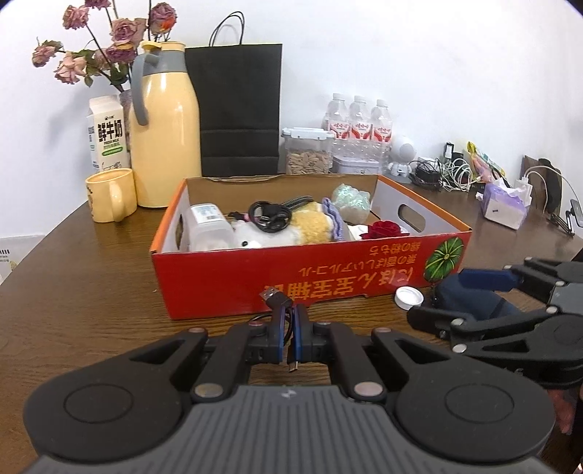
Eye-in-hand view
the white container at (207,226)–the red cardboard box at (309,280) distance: 10.7 cm
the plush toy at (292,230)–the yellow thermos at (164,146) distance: 30.0 cm
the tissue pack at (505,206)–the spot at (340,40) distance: 58.7 cm
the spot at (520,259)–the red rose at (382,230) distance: 31.1 cm
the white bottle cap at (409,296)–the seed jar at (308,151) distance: 42.5 cm
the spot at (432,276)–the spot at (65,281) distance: 44.2 cm
